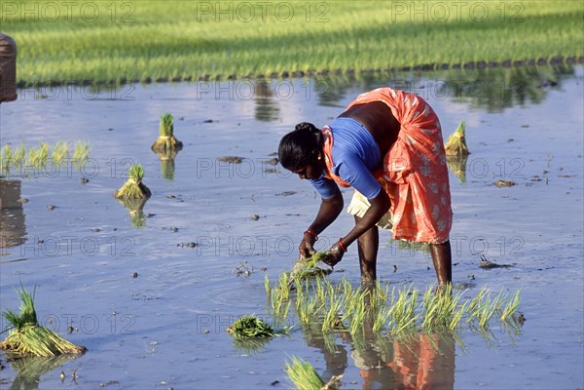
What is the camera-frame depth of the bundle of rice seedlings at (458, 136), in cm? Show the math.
Edge pixels: (461, 121), (461, 156)
Physical span across the line of sight ≈ 38.8 cm
Span in pixels = 156 - 121 = 35 px
Focal length ≈ 2150 px
Depth = focal length · physical span / span in pixels = 2150 · 38.8 / 35 = 2383.4 cm
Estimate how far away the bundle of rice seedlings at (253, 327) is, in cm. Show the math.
Edge pixels: (226, 331), (273, 328)
Physical span across the line of sight ≈ 27.3 cm
Span in pixels = √((273 - 226)² + (331 - 328)²) = 47 px
Depth = focal length · physical span / span in pixels = 2150 · 27.3 / 47 = 1248.8 cm
